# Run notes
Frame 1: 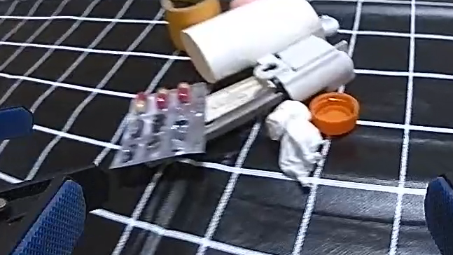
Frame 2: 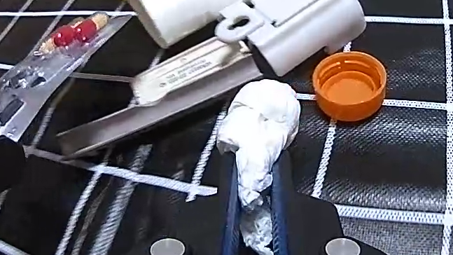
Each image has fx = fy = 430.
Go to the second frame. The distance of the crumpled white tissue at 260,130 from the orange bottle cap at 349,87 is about 5.9 cm.
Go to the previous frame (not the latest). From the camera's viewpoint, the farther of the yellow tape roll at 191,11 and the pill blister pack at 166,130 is the yellow tape roll.
